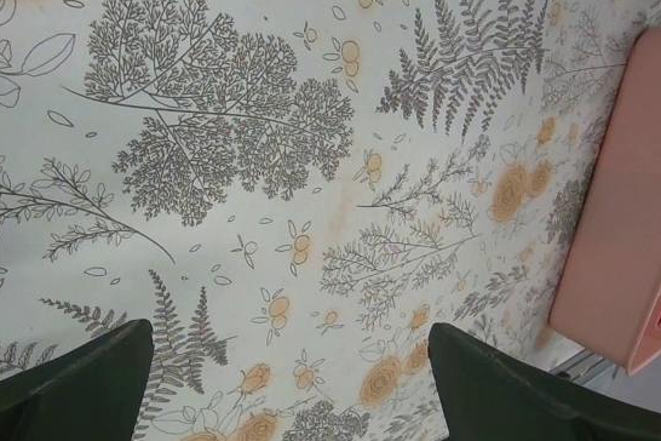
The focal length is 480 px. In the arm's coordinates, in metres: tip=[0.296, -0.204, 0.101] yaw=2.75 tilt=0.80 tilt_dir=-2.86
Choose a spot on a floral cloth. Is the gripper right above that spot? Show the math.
Floral cloth: at (294, 172)
Where the gripper would land: (174, 255)
Offset right in the image ≈ 0.064 m
Offset up in the image ≈ 0.029 m
Image right, in the arm's axes = (cos(yaw), sin(yaw)) = (cos(2.75), sin(2.75)) = (-0.924, 0.382)
Image up, in the arm's axes = (-sin(yaw), cos(yaw)) = (-0.382, -0.924)
Move = offset right · image right + offset up · image up = 0.064 · (-0.924, 0.382) + 0.029 · (-0.382, -0.924) = (-0.070, -0.002) m
Goal = tip + move = (0.296, -0.204) + (-0.070, -0.002) = (0.226, -0.206) m
Length of the move = √((-0.070)² + (-0.002)²) = 0.070 m
Lined up (within 0.02 m)? 0.070 ≥ 0.02, so no
